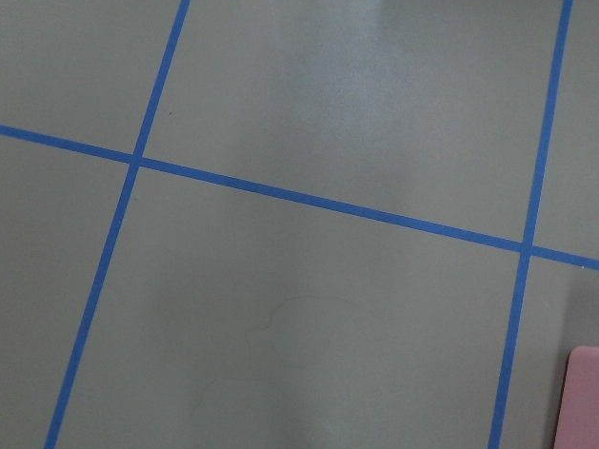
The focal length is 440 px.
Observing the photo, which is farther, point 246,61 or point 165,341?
point 246,61

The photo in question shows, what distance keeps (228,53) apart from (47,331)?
32.8 centimetres

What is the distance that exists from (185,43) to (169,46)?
16mm

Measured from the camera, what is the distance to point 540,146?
17.56 inches

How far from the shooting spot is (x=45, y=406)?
0.41 meters

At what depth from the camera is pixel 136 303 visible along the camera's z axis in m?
0.42

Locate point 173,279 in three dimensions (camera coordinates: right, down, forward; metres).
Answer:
(-0.122, 0.053, 0.426)

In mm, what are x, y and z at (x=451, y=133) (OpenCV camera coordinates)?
(155, -93, 447)

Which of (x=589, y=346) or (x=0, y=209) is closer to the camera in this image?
(x=589, y=346)

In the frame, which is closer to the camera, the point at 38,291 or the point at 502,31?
the point at 38,291

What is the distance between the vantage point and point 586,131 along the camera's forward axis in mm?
448

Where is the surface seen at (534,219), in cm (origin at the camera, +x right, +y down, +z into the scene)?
(23.4, -0.5, 43.6)

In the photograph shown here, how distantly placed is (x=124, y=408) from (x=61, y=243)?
0.559ft

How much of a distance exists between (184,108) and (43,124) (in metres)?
0.14

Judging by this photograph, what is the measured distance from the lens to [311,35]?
0.46 m

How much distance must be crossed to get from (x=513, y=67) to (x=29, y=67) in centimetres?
50.2

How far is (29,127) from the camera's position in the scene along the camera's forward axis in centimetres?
44.3

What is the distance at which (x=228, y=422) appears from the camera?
1.346 feet

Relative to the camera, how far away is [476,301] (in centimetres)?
42.6

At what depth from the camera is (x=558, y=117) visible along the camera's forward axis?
45.0cm

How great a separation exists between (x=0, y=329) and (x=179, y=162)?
0.771 ft
